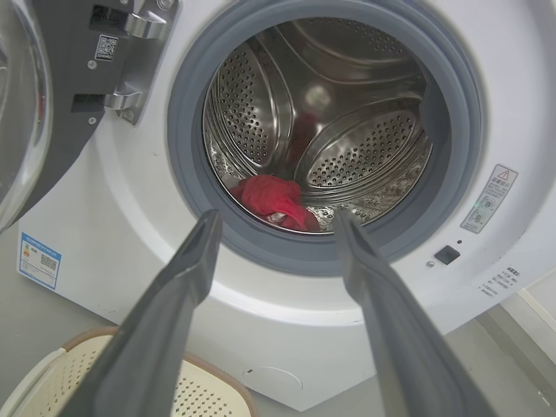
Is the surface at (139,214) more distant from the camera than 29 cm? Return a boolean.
true

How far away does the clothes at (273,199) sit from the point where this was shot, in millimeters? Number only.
496

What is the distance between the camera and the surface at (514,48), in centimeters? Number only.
23.2

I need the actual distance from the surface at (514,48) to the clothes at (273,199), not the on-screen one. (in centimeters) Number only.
36.3

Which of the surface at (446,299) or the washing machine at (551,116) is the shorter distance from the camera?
washing machine at (551,116)

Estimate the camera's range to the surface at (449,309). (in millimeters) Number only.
374

